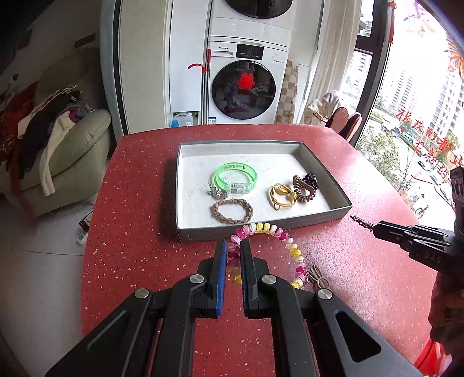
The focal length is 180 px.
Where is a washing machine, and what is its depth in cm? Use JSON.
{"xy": [247, 71], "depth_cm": 105.9}
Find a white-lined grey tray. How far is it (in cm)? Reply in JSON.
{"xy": [276, 161], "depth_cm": 39.0}
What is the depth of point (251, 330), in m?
0.164
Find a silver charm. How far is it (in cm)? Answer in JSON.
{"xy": [218, 192], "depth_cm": 29.6}
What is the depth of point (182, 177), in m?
0.326
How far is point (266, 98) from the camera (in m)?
1.249
